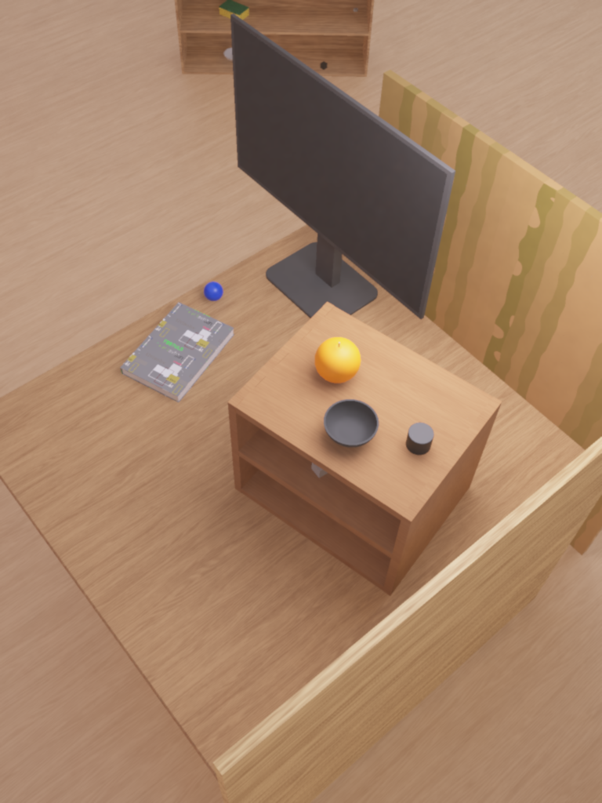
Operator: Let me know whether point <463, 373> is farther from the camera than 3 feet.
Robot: yes
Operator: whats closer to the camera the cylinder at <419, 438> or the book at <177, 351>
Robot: Out of the cylinder at <419, 438> and the book at <177, 351>, closest to the camera is the cylinder.
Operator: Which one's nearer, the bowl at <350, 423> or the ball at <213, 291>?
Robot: Between the bowl at <350, 423> and the ball at <213, 291>, the one that comes first in depth is the bowl.
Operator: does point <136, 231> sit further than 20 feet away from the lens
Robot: no
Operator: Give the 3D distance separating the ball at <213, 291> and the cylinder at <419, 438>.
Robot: The real-world distance between the ball at <213, 291> and the cylinder at <419, 438> is approximately 2.4 feet.
